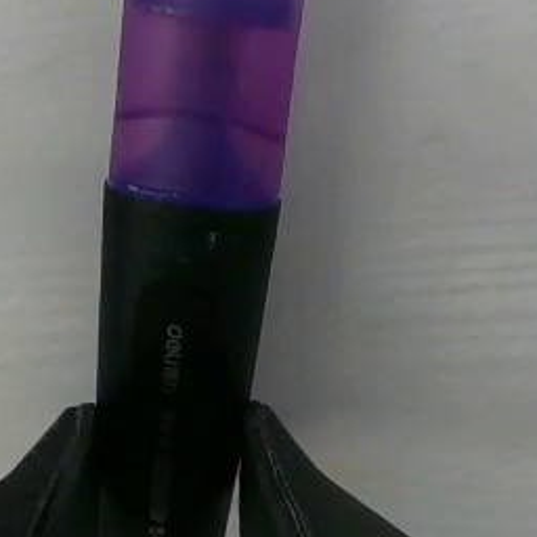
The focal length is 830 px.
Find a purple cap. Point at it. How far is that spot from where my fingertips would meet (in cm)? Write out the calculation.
Where the fingertips would meet: pixel (168, 381), depth ≈ 14.9 cm
Purple cap: pixel (208, 43), depth ≈ 11.6 cm
Ahead = object depth - fingertip depth = 11.6 - 14.9 = -3.3 cm
Right of the fingertips ≈ 0.6 cm
Down from the fingertips ≈ -5.1 cm
Distance = √(ahead² + right² + down²) = √((-3.3)² + 0.6² + (-5.1)²) = 6.1 cm
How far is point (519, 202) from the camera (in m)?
0.143
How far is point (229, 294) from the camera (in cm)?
13.0
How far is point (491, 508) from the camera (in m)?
0.163
